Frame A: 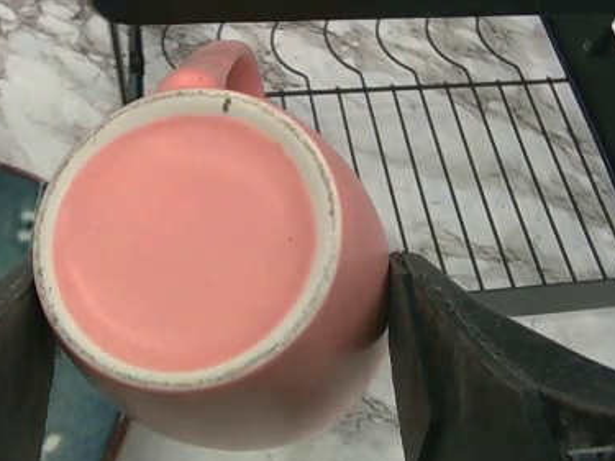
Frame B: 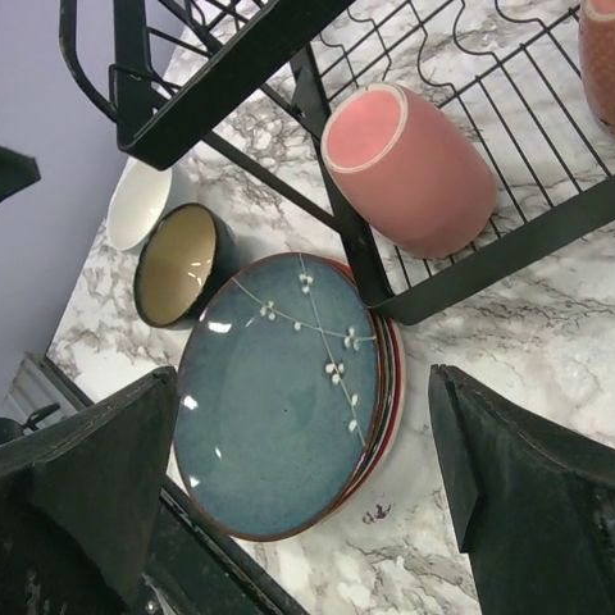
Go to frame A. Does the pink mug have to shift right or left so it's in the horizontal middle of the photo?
Right
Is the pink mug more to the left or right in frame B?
Right
